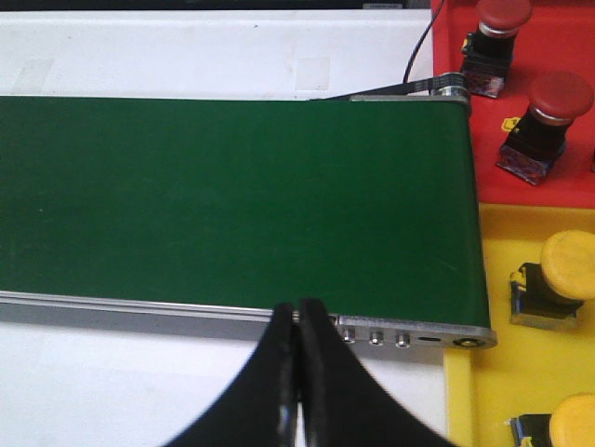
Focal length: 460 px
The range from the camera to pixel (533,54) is 41.0 cm.
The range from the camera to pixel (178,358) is 31.0 cm.
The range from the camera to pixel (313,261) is 25.8 cm.
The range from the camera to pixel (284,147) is 29.8 cm.
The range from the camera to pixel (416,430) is 6.3 cm.
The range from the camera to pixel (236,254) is 26.4 cm.
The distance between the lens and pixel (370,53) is 43.1 cm.
